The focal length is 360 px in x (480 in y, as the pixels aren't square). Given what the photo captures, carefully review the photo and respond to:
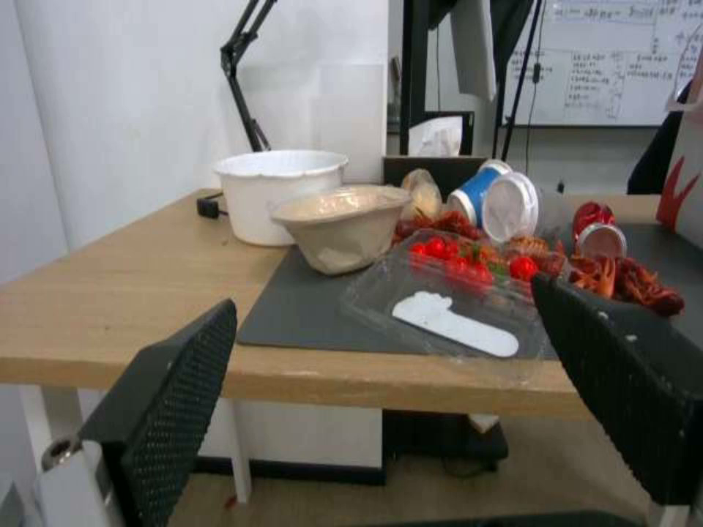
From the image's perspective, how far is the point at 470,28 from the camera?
52.34 inches

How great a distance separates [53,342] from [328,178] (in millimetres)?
363

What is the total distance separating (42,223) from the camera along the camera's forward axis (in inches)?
35.62

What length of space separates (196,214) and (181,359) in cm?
69.8

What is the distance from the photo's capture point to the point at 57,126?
3.079 feet

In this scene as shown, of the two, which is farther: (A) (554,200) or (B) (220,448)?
(B) (220,448)

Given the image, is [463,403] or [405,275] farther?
[405,275]

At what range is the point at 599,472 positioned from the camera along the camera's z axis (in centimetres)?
120.8

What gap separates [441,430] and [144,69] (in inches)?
47.85

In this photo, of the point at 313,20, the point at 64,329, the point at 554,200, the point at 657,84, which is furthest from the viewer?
the point at 657,84

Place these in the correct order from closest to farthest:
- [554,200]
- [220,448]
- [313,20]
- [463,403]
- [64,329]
[463,403]
[64,329]
[554,200]
[313,20]
[220,448]

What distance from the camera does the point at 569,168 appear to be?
9.355 ft

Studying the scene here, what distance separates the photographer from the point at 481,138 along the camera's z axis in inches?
105.82

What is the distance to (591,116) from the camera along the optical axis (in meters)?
2.480

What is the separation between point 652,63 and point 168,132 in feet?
9.759

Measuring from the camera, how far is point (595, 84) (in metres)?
2.420

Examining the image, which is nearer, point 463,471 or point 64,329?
point 64,329

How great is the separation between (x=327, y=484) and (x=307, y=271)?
2.874 ft

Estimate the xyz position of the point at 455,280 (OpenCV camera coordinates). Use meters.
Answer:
(0.120, 0.011, 0.414)

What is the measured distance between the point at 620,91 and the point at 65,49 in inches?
119.39

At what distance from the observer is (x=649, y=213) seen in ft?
2.366

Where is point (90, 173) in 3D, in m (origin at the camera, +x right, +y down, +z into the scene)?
(-0.714, -0.193, 0.967)

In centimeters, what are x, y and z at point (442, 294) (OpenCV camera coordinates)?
(10.3, 2.3, 40.3)
